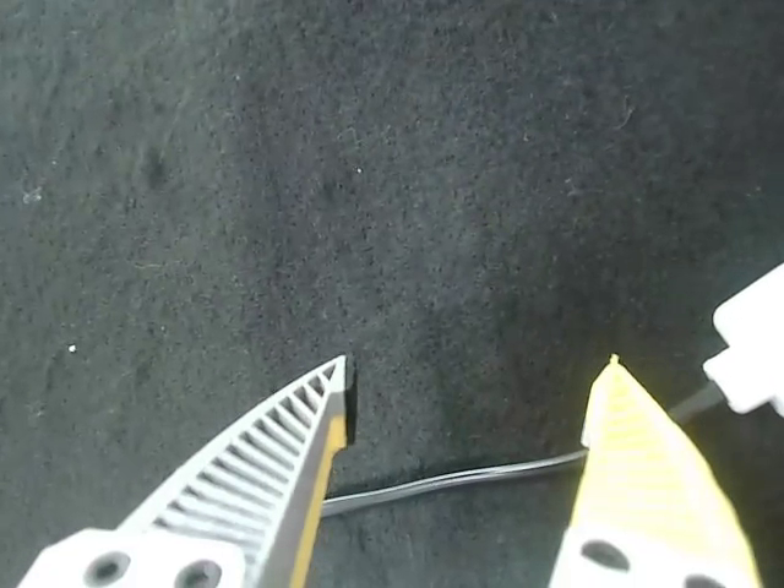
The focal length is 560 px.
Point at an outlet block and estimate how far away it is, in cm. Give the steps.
Position in the image: (753, 337)
Opposite edges: (743, 290), (743, 413)
Size in pixels = 413 - 290 = 123 px
True size ≈ 2.6 cm
Depth = focal length · true size / size in pixels = 560 · 2.6 / 123 = 11.8 cm
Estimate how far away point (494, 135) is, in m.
0.144
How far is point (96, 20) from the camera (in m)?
0.182
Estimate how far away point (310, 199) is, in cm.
15.8
